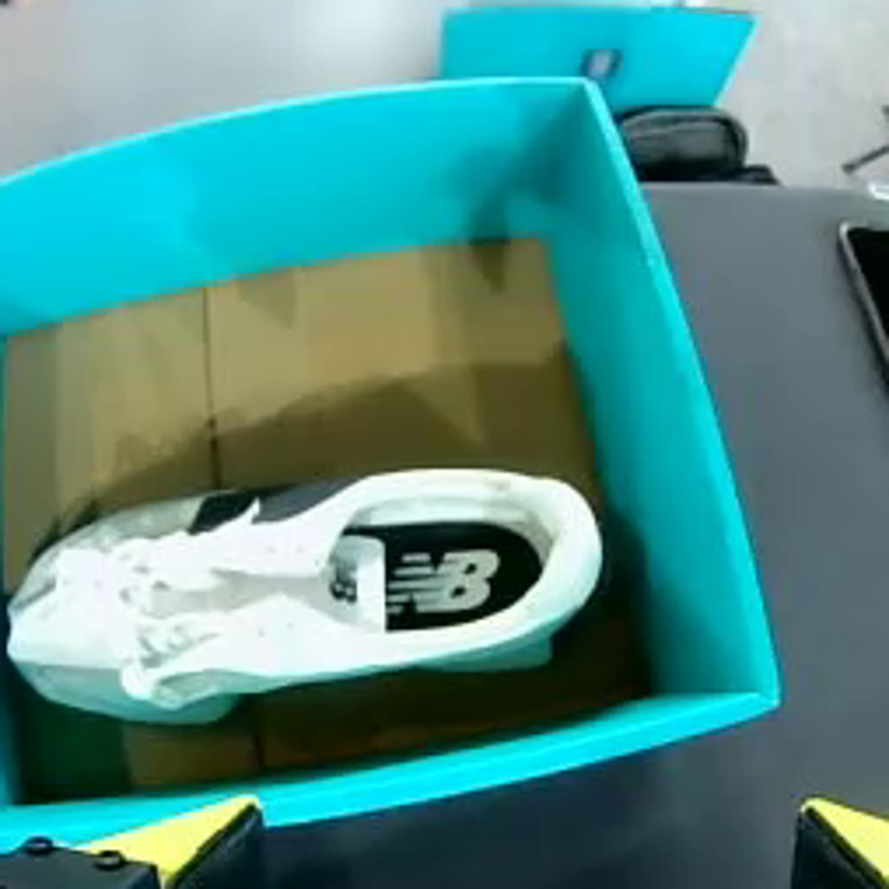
Prompt: How far away from the viewer does the white shoe @ (295,589) sit?
Response: 27.7 centimetres

Prompt: will need to grip the white shoe @ (295,589), how wide is it
Response: 7.8 centimetres

